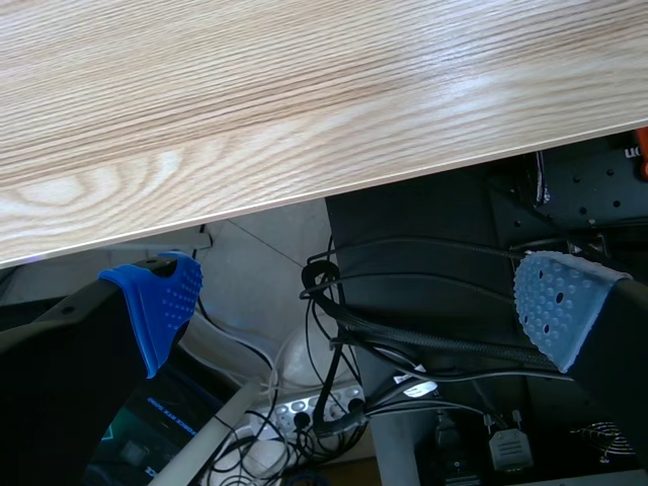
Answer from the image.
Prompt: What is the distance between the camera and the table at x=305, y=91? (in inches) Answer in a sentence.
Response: I'd estimate 6.9 in.

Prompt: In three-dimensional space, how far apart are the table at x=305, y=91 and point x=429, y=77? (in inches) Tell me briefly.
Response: Roughly 2.1 in.

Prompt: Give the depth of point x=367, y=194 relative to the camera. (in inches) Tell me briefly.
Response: Close to 15.4 in.

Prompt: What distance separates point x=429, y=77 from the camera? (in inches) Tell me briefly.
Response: Estimated at 6.6 in.

